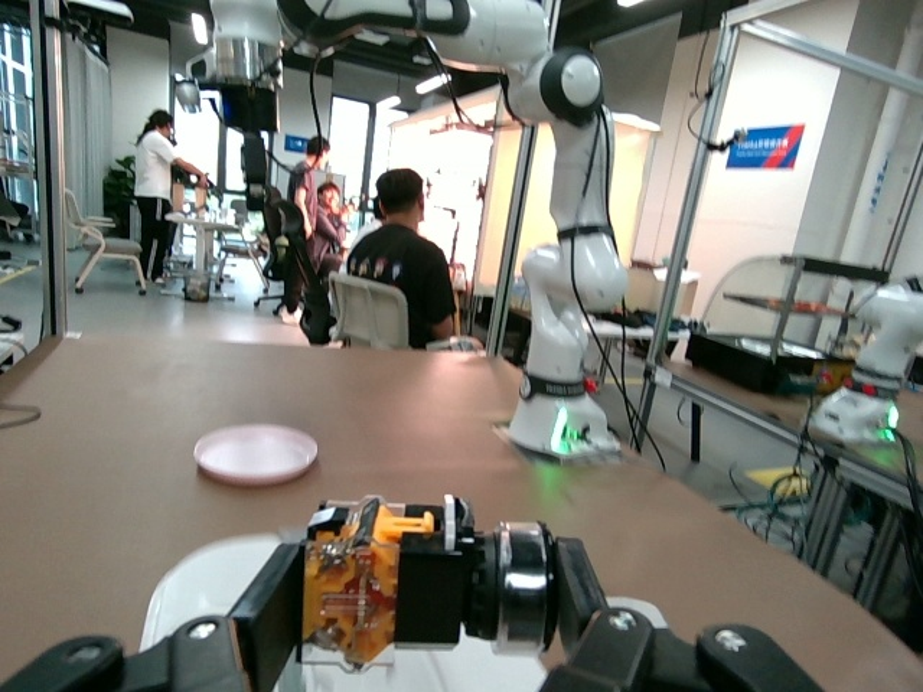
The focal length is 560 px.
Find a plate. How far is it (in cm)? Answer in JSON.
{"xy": [241, 454], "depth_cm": 87.5}
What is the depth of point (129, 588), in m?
0.590
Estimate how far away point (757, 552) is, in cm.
84.0
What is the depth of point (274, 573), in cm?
13.8
